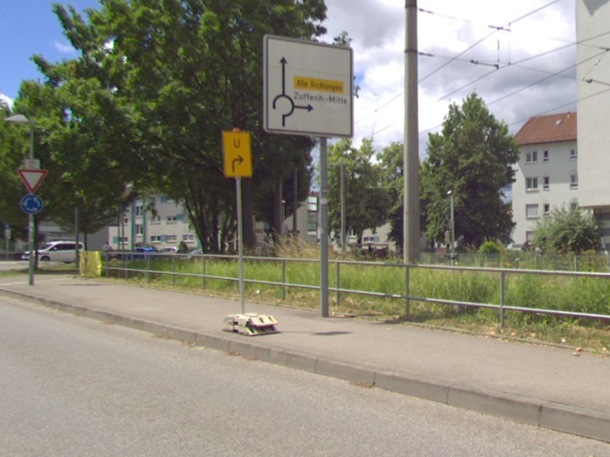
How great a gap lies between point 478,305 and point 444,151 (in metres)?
50.1

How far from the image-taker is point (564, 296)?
9.09 m

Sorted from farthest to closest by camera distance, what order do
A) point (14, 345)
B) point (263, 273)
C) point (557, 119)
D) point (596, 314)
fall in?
point (557, 119) → point (263, 273) → point (14, 345) → point (596, 314)

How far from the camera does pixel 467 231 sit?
49.8 meters

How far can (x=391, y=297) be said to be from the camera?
35.9 feet

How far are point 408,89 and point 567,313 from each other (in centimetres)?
726

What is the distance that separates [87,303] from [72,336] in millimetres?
4202

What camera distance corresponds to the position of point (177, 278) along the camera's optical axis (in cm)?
2113

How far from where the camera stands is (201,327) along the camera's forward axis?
10523 millimetres

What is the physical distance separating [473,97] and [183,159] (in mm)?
37650

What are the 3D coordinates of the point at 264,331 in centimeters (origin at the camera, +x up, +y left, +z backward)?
(-136, 52, -964)

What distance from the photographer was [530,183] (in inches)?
2660

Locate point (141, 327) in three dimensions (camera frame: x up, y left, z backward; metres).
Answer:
(-1.56, 2.57, -11.77)

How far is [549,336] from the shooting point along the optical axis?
27.1 feet

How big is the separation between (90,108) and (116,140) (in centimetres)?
276

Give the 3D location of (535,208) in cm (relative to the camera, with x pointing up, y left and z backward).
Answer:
(196, -2334, -6726)

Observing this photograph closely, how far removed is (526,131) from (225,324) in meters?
66.1

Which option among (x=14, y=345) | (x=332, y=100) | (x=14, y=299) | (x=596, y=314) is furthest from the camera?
(x=14, y=299)

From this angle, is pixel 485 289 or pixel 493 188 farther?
pixel 493 188

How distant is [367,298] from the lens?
12.9 meters

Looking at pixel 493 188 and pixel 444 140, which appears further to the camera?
pixel 444 140

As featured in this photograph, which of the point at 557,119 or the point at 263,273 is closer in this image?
the point at 263,273

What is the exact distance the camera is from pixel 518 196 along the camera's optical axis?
68.4 m
